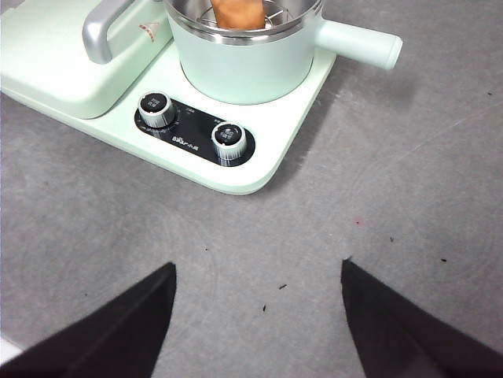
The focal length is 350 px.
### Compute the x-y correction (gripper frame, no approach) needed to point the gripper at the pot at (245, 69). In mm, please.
12 mm to the left / 55 mm up

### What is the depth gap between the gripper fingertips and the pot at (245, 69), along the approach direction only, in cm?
25.1 cm

